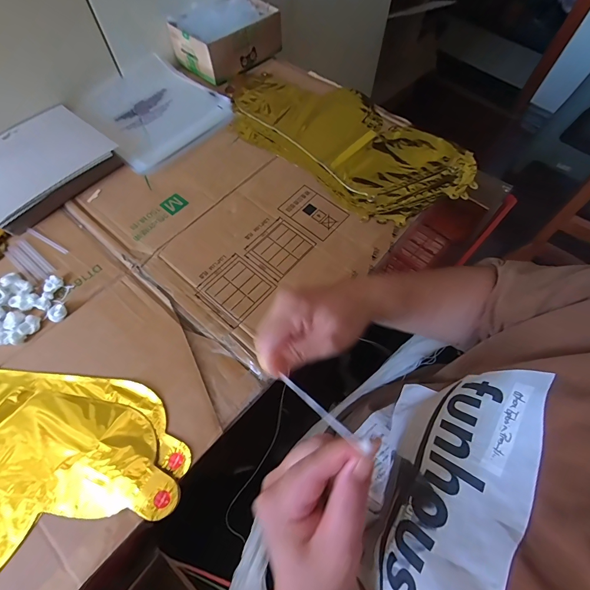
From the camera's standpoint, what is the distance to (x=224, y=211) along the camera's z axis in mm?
498

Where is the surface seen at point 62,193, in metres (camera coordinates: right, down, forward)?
(-0.363, -0.159, 0.516)

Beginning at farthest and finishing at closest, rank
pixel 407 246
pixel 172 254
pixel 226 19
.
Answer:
pixel 407 246 → pixel 226 19 → pixel 172 254

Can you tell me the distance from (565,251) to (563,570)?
1065 mm

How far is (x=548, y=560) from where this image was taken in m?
0.176

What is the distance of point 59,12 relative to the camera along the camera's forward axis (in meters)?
0.540

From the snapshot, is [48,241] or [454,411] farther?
[48,241]

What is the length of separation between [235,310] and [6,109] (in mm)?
552

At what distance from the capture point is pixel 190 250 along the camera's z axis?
467 mm

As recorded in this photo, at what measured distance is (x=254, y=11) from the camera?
0.664m

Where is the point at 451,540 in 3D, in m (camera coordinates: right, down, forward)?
(0.102, 0.160, 0.215)

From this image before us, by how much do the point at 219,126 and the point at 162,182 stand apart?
15.4 centimetres

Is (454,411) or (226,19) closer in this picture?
(454,411)

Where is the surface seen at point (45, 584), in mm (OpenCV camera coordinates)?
(-229, 266, 303)

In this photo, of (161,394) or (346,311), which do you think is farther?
(161,394)

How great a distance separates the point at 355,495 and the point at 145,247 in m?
0.417

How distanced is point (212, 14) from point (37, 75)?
0.336m

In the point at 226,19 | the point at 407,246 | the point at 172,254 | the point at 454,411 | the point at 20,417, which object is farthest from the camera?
the point at 407,246

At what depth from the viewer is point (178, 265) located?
1.500 feet

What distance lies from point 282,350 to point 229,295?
0.202m

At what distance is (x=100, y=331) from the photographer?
1.353ft

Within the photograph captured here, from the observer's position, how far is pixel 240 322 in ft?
1.398

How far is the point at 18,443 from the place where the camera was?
355mm
